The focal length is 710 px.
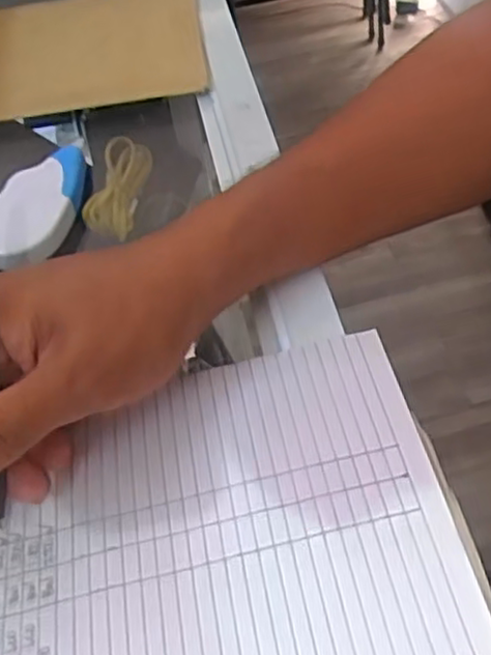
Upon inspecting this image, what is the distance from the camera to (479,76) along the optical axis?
13.27 inches

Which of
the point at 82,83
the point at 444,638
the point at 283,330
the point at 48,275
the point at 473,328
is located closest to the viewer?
the point at 444,638

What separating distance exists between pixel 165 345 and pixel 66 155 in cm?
17.1

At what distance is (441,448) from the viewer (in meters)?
1.41

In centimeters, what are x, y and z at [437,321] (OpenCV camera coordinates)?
(41.9, -1.5, 154.9)

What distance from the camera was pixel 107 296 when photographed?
268mm

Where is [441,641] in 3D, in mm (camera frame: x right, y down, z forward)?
(65, 101, 246)

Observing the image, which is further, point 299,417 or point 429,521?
point 299,417

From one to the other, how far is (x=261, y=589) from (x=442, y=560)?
64mm

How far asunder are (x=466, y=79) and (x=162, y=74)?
0.20 metres

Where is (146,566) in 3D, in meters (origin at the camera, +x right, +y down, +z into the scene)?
(-0.036, 0.086, 0.273)

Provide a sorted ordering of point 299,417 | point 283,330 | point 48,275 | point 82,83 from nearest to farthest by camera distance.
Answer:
point 48,275 → point 299,417 → point 283,330 → point 82,83

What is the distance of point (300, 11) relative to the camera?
6.944ft

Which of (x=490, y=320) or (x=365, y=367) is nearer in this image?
(x=365, y=367)

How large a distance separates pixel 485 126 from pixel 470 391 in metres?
1.20

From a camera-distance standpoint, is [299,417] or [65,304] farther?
[299,417]

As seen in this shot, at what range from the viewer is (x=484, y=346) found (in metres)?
1.51

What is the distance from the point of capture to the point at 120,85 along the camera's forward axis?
0.43m

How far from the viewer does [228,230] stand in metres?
0.29

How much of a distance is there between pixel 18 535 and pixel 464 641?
165 mm

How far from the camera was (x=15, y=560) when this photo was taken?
0.28 metres

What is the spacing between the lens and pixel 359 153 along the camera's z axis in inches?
12.83

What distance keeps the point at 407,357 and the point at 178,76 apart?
3.885 feet
